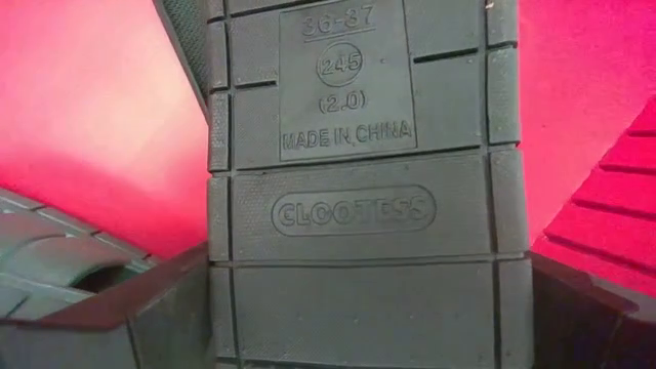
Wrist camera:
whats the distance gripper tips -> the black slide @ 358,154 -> 38 mm
